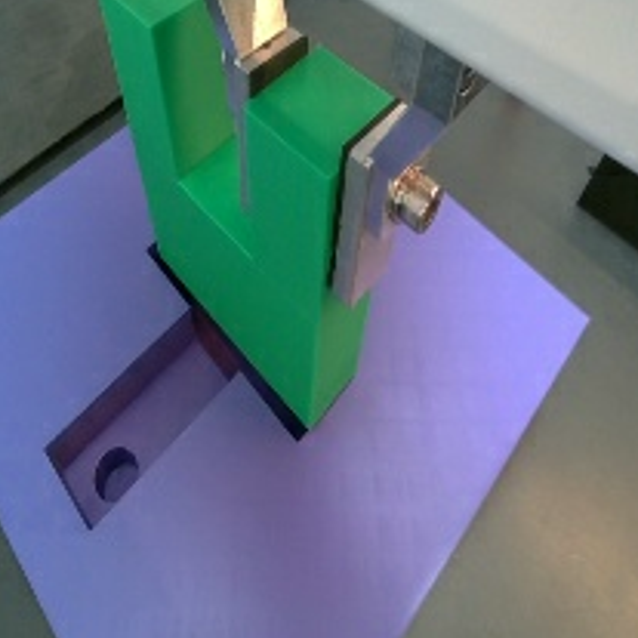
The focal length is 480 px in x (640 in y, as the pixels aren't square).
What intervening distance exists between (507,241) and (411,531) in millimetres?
192

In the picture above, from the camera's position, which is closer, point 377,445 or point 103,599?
point 103,599

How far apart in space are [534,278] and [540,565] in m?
0.10

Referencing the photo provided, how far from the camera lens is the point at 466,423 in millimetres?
204

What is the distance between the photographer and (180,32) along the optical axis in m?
0.15

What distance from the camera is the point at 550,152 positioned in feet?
1.20

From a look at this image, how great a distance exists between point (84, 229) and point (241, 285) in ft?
0.35

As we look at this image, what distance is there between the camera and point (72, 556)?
16.7 centimetres

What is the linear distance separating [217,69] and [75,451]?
0.13m

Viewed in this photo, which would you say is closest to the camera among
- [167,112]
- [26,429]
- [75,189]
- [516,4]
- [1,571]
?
[516,4]

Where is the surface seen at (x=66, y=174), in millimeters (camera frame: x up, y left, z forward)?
(57, 133, 244)

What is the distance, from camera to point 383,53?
40.0cm

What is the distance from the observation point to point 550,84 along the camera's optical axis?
0.223 ft

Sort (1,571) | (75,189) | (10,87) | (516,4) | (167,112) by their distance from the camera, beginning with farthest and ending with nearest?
(10,87) → (75,189) → (1,571) → (167,112) → (516,4)

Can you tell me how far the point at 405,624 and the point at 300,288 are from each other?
0.10 meters

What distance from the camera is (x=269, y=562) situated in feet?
0.57

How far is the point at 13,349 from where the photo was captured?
0.20 m

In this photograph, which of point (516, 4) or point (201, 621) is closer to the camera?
point (516, 4)

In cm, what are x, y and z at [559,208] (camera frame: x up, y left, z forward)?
(5.7, -16.3, 34.1)

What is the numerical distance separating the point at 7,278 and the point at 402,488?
0.19 m

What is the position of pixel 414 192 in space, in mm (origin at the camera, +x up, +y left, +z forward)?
(22, -22, 115)

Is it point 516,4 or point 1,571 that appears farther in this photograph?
point 1,571

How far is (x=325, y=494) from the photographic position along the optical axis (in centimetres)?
18.6
